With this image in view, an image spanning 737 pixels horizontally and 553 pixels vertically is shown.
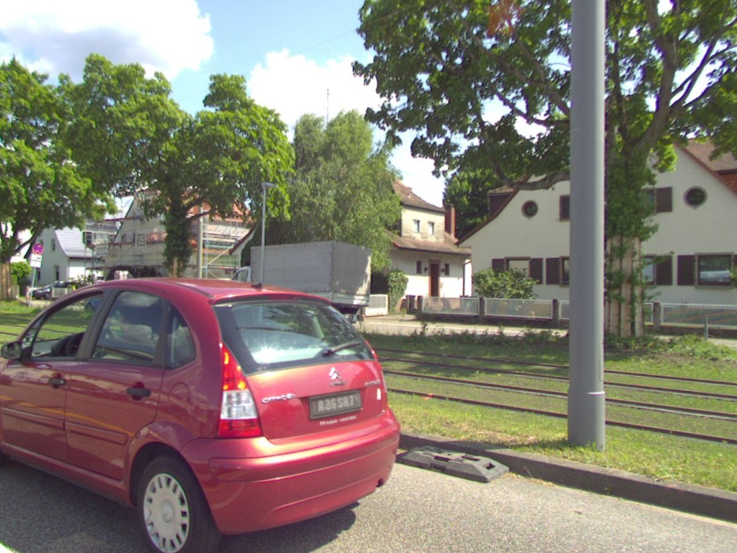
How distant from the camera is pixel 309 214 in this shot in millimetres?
28208

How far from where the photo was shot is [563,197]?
94.6 feet

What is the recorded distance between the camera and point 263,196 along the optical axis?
2143 cm

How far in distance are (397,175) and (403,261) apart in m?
5.72

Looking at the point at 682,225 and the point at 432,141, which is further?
the point at 682,225

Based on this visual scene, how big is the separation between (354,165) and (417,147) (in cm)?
999

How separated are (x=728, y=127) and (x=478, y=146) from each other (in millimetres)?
6276

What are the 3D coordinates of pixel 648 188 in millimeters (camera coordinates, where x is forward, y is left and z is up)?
(14560, -6260, 1948)

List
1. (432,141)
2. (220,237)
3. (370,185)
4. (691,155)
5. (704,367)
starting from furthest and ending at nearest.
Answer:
(220,237) > (370,185) > (691,155) > (432,141) > (704,367)

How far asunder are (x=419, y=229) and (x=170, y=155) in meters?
18.4

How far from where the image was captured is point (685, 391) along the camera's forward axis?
9.28 meters

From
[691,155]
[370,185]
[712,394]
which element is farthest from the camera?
[370,185]

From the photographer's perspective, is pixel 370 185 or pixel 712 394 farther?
pixel 370 185

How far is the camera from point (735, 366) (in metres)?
11.6

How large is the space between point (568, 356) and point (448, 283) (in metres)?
34.6

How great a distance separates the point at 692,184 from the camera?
26056mm

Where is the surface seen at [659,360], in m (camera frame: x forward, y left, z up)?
(12.23, -5.44, -1.54)

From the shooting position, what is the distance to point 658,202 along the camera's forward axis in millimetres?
14142

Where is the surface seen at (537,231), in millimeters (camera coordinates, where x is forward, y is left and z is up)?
(29486, -7783, 2079)

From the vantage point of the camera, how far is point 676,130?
17.8 meters

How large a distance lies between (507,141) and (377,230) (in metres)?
11.5

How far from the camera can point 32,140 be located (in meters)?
33.3

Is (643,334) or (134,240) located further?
(134,240)
